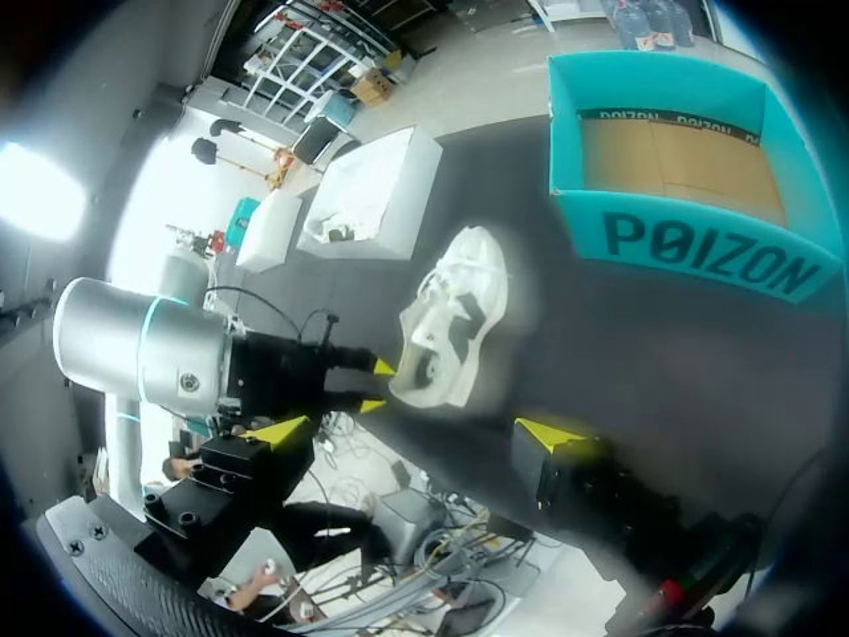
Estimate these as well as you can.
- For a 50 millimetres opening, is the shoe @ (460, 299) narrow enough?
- No
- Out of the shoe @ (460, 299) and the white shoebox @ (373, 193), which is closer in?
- The shoe
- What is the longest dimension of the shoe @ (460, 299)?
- 277 millimetres
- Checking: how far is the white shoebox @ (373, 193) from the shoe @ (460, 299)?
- 405 millimetres
